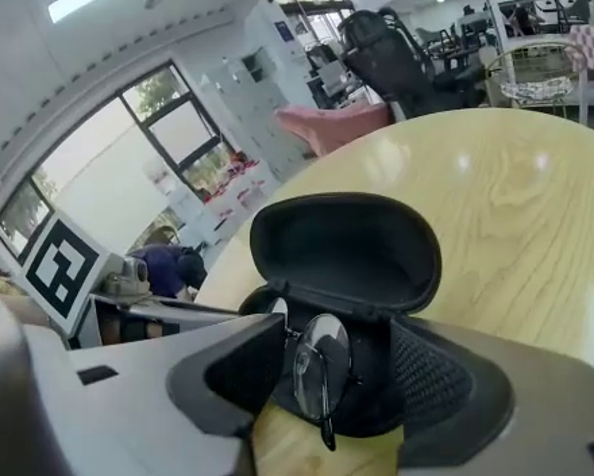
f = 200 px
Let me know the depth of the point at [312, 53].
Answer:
I'd estimate 3.143 m.
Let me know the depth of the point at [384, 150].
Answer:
I'd estimate 0.300 m.
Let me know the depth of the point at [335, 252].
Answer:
I'd estimate 0.129 m.
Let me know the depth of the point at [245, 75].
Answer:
I'd estimate 2.336 m.
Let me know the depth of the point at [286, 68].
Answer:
I'd estimate 2.926 m.
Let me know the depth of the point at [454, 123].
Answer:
I'd estimate 0.231 m.
